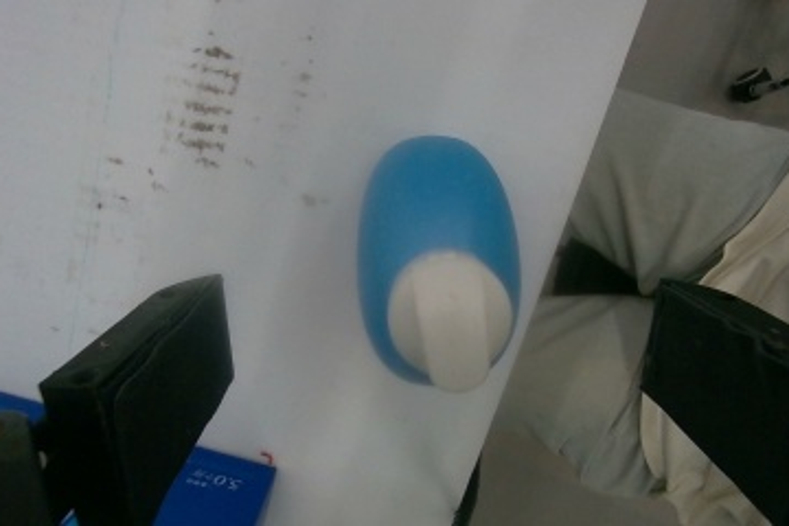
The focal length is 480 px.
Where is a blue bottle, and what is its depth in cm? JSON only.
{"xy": [437, 235], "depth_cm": 13.7}
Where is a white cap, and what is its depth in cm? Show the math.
Location: (450, 312)
Edge pixels: (401, 276), (496, 355)
Apparent size = √((496 − 401)² + (355 − 276)²) = 124 px
Physical size ≈ 3.2 cm
Distance = focal length × physical size / apparent size = 480 × 3.2 / 124 = 12.4 cm
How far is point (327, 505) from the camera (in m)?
0.35
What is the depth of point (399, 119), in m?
0.29
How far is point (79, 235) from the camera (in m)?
0.31
